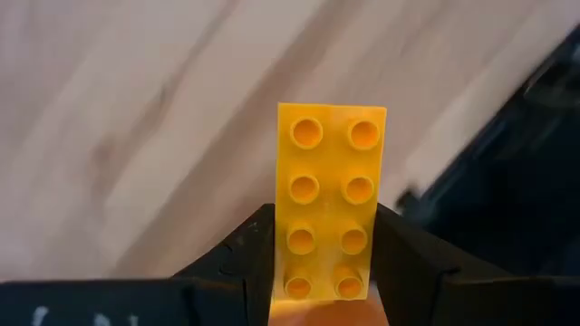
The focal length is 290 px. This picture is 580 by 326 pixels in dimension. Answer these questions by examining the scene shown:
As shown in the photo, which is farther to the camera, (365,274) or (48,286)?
(365,274)

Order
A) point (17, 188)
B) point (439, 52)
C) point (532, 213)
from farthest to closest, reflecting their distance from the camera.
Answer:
point (532, 213)
point (439, 52)
point (17, 188)

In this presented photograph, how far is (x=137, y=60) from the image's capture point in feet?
0.611

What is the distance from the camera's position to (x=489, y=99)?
0.277 meters

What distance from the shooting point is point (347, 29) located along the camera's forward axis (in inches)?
8.53

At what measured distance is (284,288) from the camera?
0.091 meters

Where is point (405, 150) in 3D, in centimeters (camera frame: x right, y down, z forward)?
(10.4, -1.4, 27.1)

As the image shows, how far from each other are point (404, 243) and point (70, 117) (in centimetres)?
21.2

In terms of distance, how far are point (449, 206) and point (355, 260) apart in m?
0.252

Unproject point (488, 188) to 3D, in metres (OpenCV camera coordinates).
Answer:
(0.200, 0.023, 0.296)

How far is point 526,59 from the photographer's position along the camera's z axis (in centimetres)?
27.1

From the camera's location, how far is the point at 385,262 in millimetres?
82

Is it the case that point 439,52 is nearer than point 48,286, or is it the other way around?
point 48,286

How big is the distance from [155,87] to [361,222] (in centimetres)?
16.8

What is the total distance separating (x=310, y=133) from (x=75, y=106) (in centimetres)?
17.8

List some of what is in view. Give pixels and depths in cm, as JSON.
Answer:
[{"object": "yellow-orange eight-stud block", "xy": [328, 182], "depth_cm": 8.8}]

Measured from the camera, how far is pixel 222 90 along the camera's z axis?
208 millimetres

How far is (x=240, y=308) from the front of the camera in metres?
0.057
